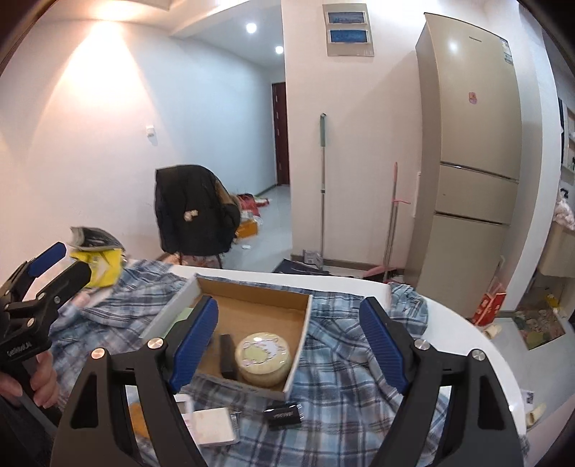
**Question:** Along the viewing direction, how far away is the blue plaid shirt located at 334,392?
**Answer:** 23.6 centimeters

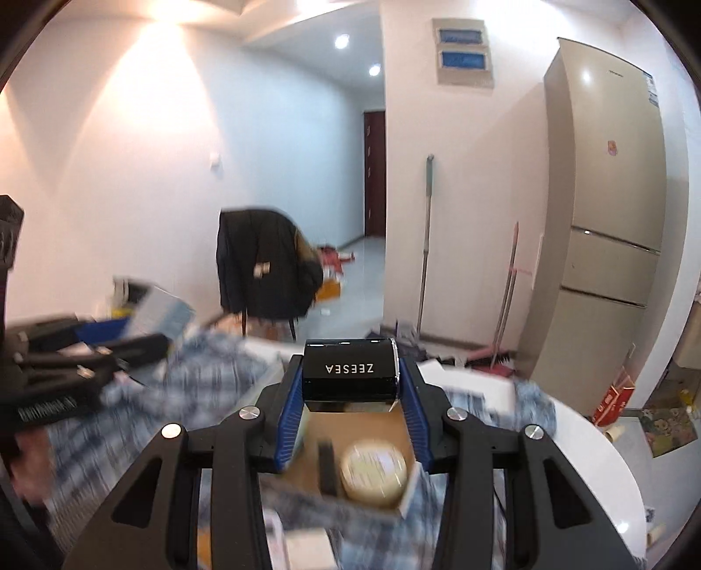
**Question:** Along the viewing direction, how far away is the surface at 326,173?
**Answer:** 318.6 centimeters

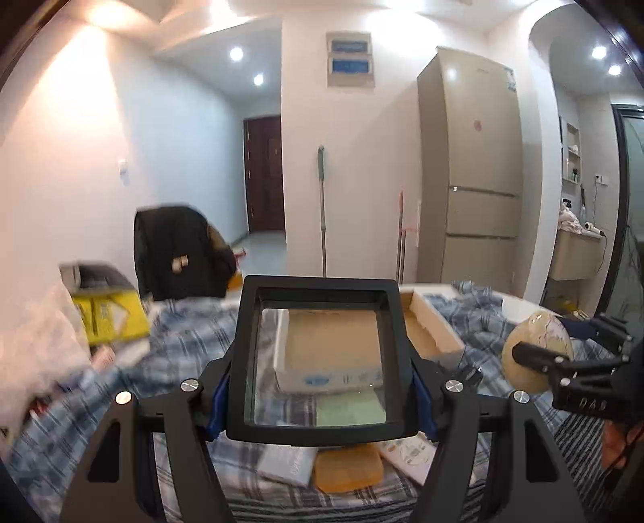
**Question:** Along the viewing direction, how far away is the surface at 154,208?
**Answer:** 117.2 centimeters

